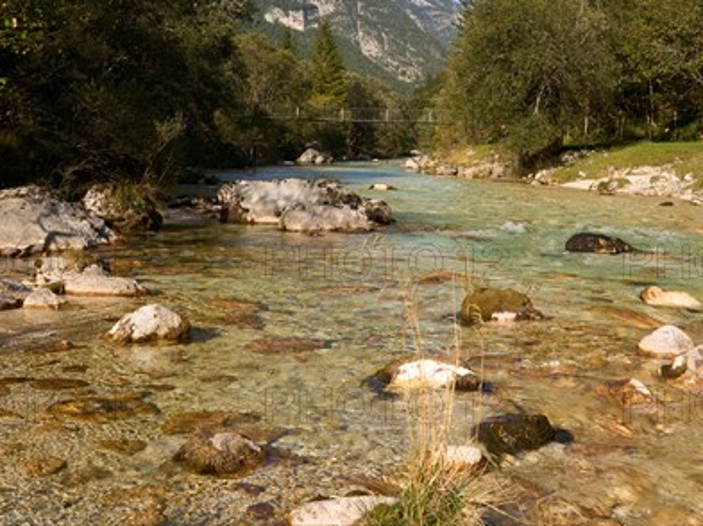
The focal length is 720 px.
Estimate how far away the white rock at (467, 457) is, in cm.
580.1
